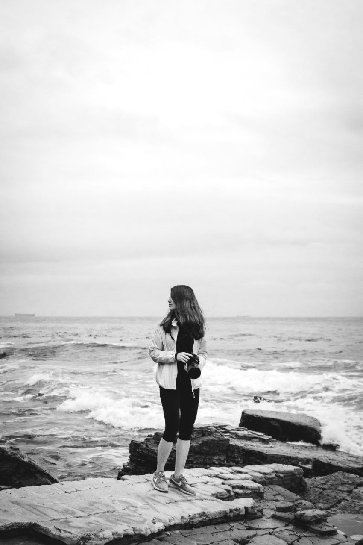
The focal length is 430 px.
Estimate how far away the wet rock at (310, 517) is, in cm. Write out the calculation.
Edges: (294, 517), (327, 515)
Physical span ≈ 35.5 cm
Apparent span = √((327 - 294)² + (517 - 515)²) = 33 px
Depth = focal length · physical span / apparent span = 430 · 35.5 / 33 = 462.6 cm
